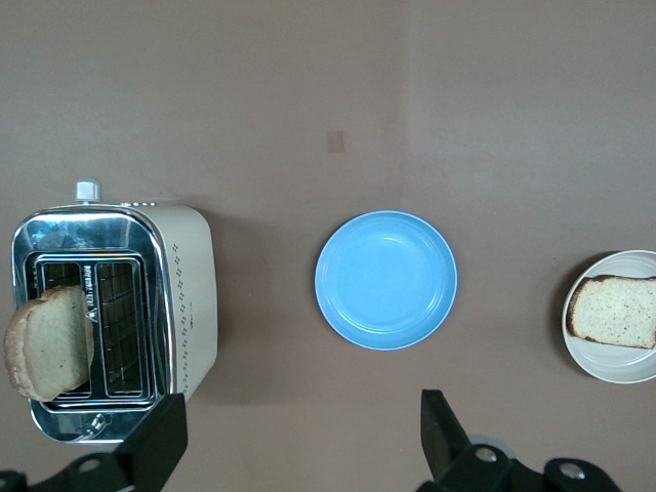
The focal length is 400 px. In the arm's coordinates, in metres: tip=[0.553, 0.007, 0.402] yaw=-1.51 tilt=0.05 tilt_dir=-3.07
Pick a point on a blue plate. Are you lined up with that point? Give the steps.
Blue plate: at (385, 277)
Where the gripper would land: (324, 257)
Gap right in the image ≈ 0.087 m
Gap up in the image ≈ -0.031 m
Image right, in the arm's axes = (cos(yaw), sin(yaw)) = (cos(-1.51), sin(-1.51)) = (0.061, -0.998)
Image up, in the arm's axes = (-sin(yaw), cos(yaw)) = (0.998, 0.061)
Move = gap right · image right + gap up · image up = 0.087 · (0.061, -0.998) + (-0.031) · (0.998, 0.061) = (-0.026, -0.089) m
Goal = tip + move = (0.553, 0.007) + (-0.026, -0.089) = (0.527, -0.082) m
Distance to move = √((-0.026)² + (-0.089)²) = 0.093 m
Lined up (within 0.02 m)? 0.093 ≥ 0.02, so no
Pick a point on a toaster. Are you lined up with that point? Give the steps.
Toaster: at (139, 258)
Where the gripper would land: (324, 257)
Gap right in the image ≈ -0.176 m
Gap up in the image ≈ 0.028 m
Image right, in the arm's axes = (cos(yaw), sin(yaw)) = (cos(-1.51), sin(-1.51)) = (0.061, -0.998)
Image up, in the arm's axes = (-sin(yaw), cos(yaw)) = (0.998, 0.061)
Move = gap right · image right + gap up · image up = -0.176 · (0.061, -0.998) + 0.028 · (0.998, 0.061) = (0.017, 0.177) m
Goal = tip + move = (0.553, 0.007) + (0.017, 0.177) = (0.570, 0.184) m
Distance to move = √(0.017² + 0.177²) = 0.178 m
Lined up (within 0.02 m)? 0.178 ≥ 0.02, so no
